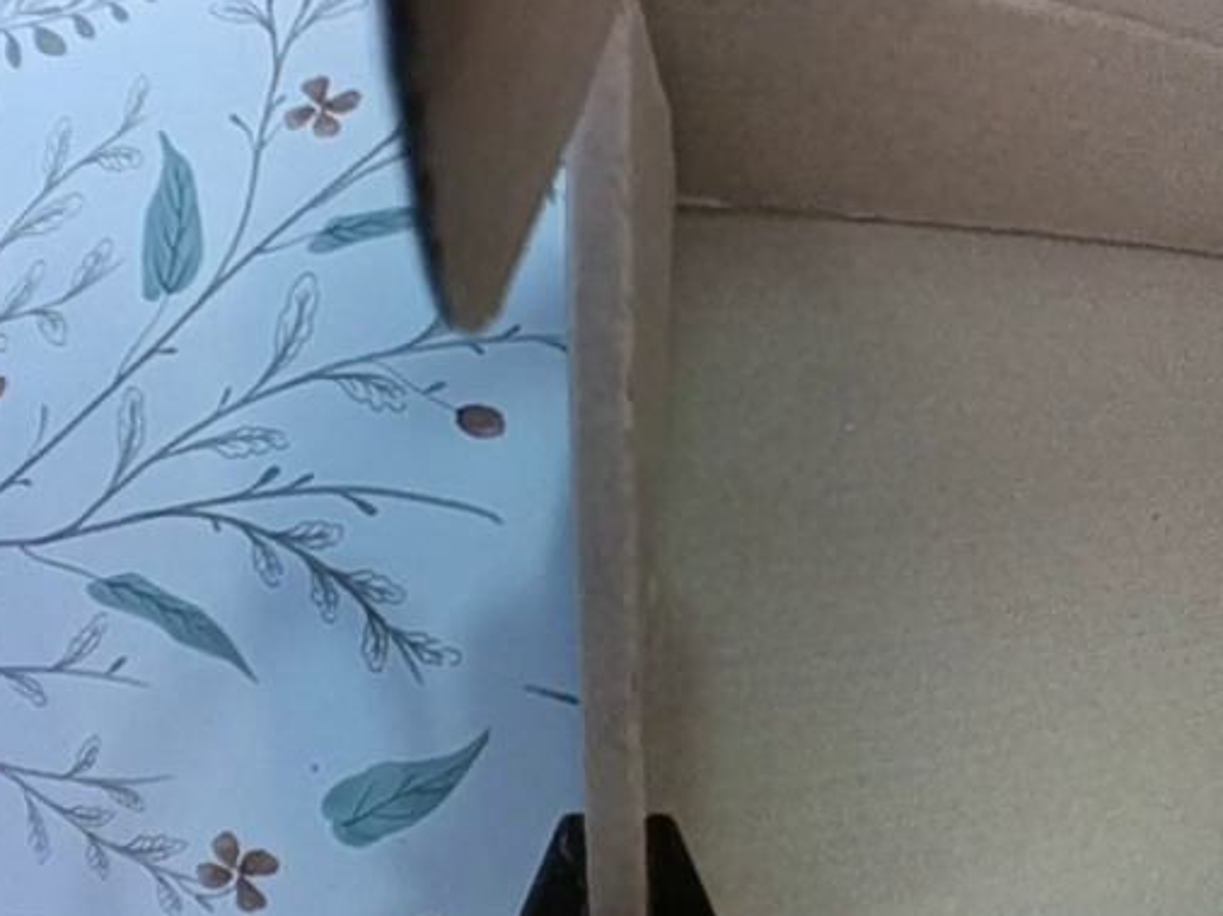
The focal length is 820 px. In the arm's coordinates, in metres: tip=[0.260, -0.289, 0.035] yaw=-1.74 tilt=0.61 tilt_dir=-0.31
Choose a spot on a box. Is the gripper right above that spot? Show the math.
Box: at (987, 167)
Going straight down, the gripper lands at: (618, 853)
Offset right in the picture ≈ 0.063 m
Offset up in the picture ≈ 0.100 m
Picture right, in the arm's axes = (cos(yaw), sin(yaw)) = (cos(-1.74), sin(-1.74)) = (-0.168, -0.986)
Picture up, in the arm's axes = (-sin(yaw), cos(yaw)) = (0.986, -0.168)
Move = offset right · picture right + offset up · picture up = 0.063 · (-0.168, -0.986) + 0.100 · (0.986, -0.168) = (0.088, -0.079) m
Goal = tip + move = (0.260, -0.289) + (0.088, -0.079) = (0.348, -0.368) m
Distance to move = √(0.088² + (-0.079)²) = 0.118 m
Lined up (within 0.02 m)? 0.118 ≥ 0.02, so no
